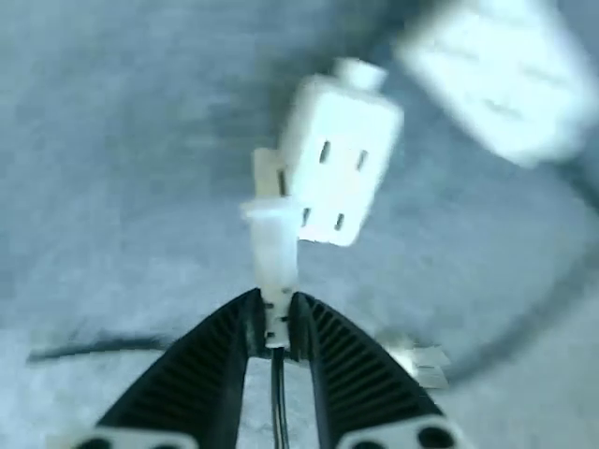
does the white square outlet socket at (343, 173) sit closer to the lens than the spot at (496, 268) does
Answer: Yes
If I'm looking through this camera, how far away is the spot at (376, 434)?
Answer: Roughly 7.6 cm.
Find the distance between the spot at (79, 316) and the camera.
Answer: I'd say 18.2 cm.
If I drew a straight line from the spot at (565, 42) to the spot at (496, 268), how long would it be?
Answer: That's roughly 8.5 cm.
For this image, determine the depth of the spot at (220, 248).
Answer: The camera is 16.6 cm from the spot at (220, 248).
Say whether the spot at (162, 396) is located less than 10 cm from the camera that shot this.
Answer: Yes
